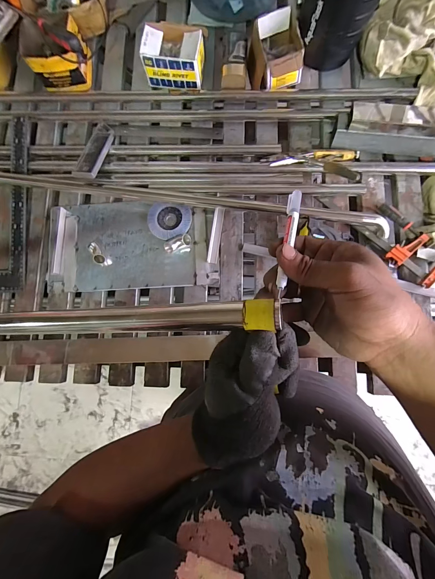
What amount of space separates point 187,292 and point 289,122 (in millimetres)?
457

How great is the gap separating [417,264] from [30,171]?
871mm

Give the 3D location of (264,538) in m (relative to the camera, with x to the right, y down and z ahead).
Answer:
(0.037, 0.199, 0.218)

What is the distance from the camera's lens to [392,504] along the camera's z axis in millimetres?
240

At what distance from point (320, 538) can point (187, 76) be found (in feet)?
2.566

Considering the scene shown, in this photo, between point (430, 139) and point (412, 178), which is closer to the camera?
point (430, 139)

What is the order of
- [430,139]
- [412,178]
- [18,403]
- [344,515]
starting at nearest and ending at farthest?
[344,515]
[430,139]
[412,178]
[18,403]

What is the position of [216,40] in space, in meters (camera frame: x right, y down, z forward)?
(-0.002, -0.602, 0.658)

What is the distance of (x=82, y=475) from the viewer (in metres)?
0.315

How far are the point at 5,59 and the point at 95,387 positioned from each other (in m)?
1.311

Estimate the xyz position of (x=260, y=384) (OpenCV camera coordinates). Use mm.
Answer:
(32, 71, 205)

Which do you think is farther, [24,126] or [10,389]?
[10,389]

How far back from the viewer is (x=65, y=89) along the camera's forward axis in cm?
64.9

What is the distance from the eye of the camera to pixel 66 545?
261mm

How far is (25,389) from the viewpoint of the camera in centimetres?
142.9

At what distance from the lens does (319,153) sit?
580 mm

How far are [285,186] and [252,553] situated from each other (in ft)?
1.921

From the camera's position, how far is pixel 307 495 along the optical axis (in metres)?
0.239

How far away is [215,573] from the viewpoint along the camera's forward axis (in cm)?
19.8

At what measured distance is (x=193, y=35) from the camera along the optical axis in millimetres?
576

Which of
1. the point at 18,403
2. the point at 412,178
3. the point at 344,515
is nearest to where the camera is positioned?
the point at 344,515

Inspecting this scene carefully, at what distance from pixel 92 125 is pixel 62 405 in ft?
4.426

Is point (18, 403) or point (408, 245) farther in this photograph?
point (18, 403)
